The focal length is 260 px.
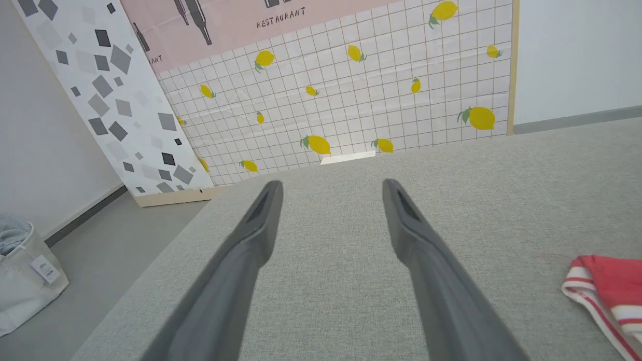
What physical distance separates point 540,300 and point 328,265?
18.0 cm

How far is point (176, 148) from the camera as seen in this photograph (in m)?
1.172

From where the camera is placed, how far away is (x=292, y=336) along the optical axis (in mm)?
224

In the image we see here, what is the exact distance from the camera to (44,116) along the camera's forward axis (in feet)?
4.255

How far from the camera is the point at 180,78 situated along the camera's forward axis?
0.974m

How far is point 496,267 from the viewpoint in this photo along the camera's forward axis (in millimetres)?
216

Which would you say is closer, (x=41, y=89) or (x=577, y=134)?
(x=577, y=134)

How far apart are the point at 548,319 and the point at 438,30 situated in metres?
0.821

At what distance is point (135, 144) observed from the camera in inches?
47.62

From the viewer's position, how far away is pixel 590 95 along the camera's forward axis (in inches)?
35.81

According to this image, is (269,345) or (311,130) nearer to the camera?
(269,345)

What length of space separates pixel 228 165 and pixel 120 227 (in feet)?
2.517

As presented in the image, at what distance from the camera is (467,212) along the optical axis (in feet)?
0.917

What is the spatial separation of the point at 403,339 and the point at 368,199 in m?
0.181

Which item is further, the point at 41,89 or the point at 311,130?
the point at 41,89

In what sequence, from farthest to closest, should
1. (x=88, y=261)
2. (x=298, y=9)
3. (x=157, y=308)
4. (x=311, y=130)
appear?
(x=88, y=261), (x=311, y=130), (x=298, y=9), (x=157, y=308)

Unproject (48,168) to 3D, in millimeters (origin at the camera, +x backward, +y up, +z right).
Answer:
(-1326, 62, -1504)

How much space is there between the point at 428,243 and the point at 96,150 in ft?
6.822

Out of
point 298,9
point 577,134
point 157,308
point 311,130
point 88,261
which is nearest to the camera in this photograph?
point 157,308

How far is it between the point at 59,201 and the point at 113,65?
37.67 inches

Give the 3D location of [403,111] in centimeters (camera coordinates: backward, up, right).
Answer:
(-89.5, 24.9, 29.4)

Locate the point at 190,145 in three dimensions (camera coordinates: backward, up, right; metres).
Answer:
(-1.149, 0.162, -0.600)

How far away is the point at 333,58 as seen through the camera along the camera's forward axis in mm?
840
